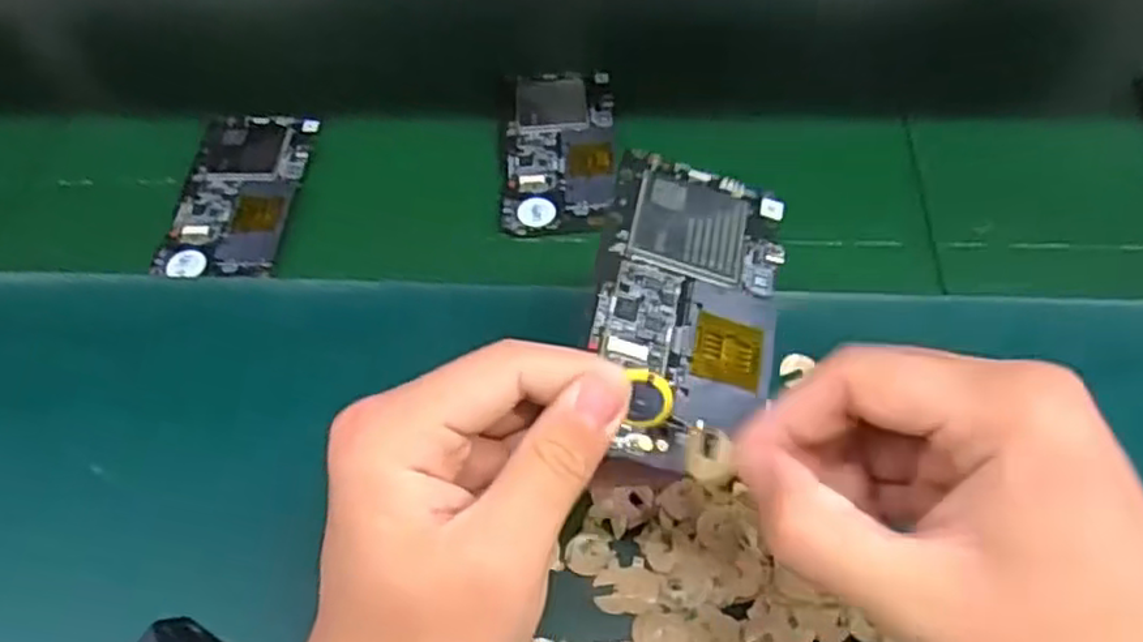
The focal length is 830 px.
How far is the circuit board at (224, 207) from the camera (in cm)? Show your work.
Endpoints: (149, 271), (320, 122)
True size: about 12.7 cm
Apparent size = sqrt((320 - 149)^2 + (271 - 122)^2) = 227 px
Depth = focal length * true size / apparent size = 830 * 12.7 / 227 = 46.4 cm
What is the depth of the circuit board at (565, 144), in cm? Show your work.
Endpoints: (557, 73), (557, 234)
True size: about 9.1 cm
Apparent size = 234 - 73 = 161 px
Depth = focal length * true size / apparent size = 830 * 9.1 / 161 = 46.9 cm
